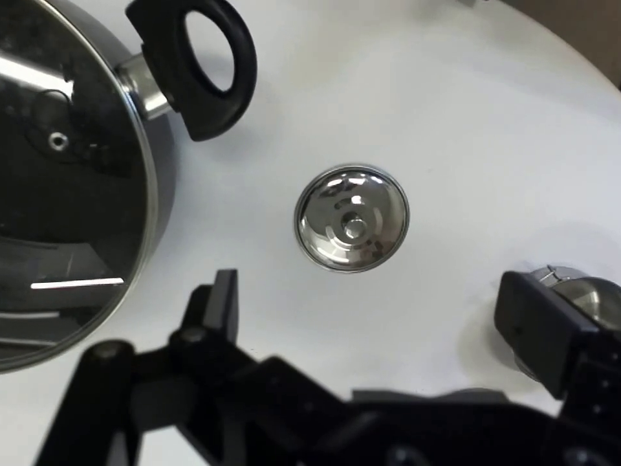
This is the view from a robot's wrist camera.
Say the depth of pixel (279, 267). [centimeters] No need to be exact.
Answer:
41 centimeters.
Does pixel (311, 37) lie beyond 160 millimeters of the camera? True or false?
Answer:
True.
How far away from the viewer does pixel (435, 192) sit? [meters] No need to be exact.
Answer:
0.40 meters.
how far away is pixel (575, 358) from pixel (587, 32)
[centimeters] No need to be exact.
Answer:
130 centimeters.
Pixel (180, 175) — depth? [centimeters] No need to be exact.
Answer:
38 centimeters.
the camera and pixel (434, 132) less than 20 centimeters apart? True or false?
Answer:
False.
